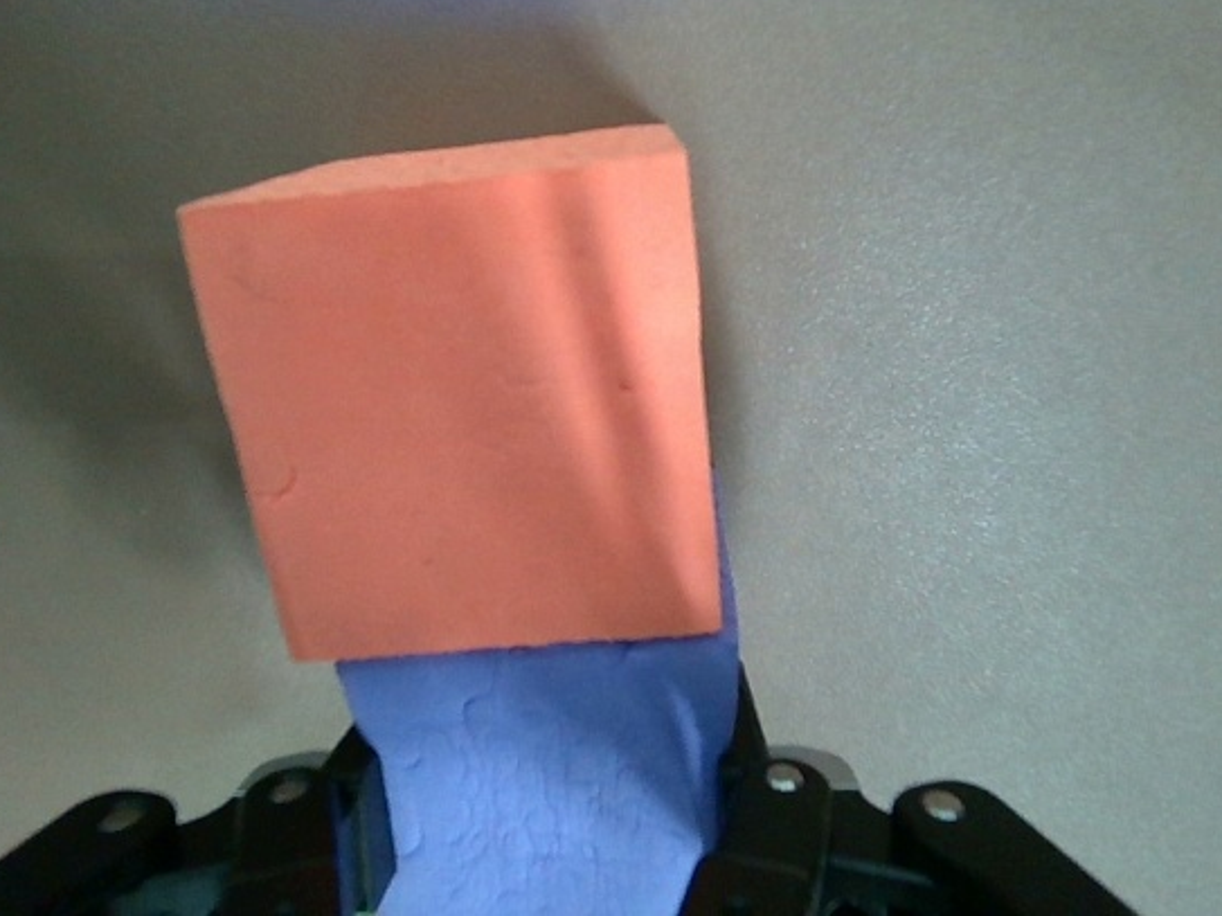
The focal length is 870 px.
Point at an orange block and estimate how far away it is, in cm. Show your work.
Location: (451, 336)
Endpoints: (232, 428), (700, 376)
Size in pixels = √((700 − 232)² + (428 − 376)²) = 471 px
Actual size ≈ 5.7 cm
Distance = focal length × actual size / size in pixels = 870 × 5.7 / 471 = 10.5 cm
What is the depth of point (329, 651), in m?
0.112
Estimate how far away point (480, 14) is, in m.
0.143
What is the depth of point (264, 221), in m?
0.098
